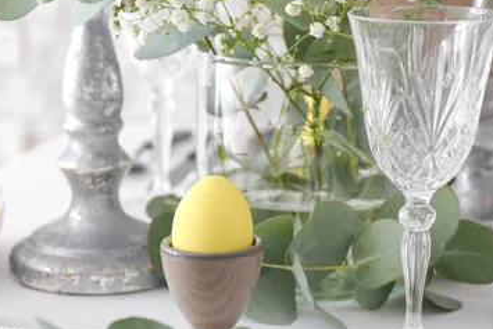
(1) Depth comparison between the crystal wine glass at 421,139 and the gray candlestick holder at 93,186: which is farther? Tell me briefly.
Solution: It's the gray candlestick holder.
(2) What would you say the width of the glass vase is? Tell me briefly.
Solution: Around 133 millimetres, I'd say.
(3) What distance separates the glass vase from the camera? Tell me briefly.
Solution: 1078 millimetres.
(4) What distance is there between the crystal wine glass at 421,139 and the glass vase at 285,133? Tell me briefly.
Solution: I get 136 millimetres.
